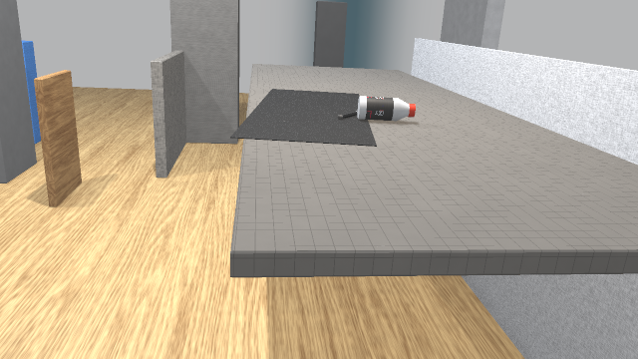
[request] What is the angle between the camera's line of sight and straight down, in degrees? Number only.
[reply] 72
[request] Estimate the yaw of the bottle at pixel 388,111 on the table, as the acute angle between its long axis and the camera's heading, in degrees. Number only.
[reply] 89
